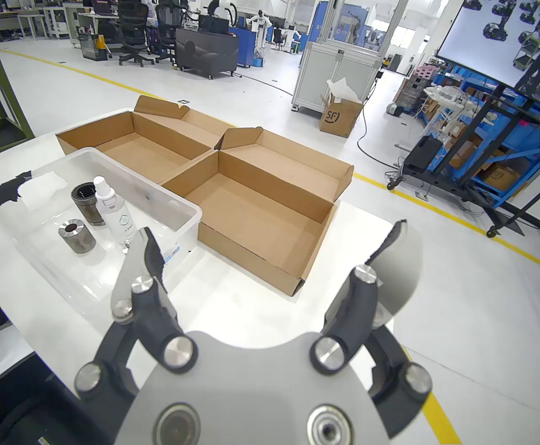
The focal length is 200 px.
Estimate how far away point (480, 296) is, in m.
1.135
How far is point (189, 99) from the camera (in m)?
2.406
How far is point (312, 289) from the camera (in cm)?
37.7
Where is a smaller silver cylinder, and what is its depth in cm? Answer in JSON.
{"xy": [74, 232], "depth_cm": 31.4}
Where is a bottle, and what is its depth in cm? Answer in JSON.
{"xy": [111, 206], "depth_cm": 30.4}
